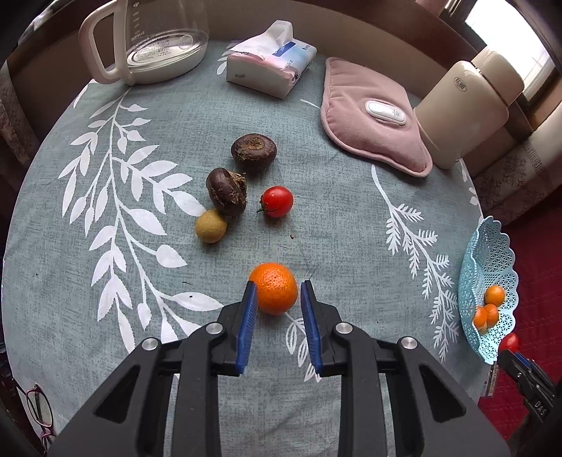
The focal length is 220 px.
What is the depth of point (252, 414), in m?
0.134
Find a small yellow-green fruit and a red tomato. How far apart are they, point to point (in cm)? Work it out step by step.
Small yellow-green fruit: pixel (209, 226), depth ≈ 16.1 cm
Red tomato: pixel (276, 202), depth ≈ 17.9 cm
Difference in the image plane ≈ 5.5 cm
Depth difference = 17.9 - 16.1 = 1.8 cm
Total distance = sqrt(difference in the image plane^2 + depth difference^2) = sqrt(5.5^2 + 1.8^2) = 5.8 cm
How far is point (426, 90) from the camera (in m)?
0.362
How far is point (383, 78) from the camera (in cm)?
26.8
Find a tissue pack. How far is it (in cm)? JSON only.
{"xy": [268, 62], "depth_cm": 20.6}
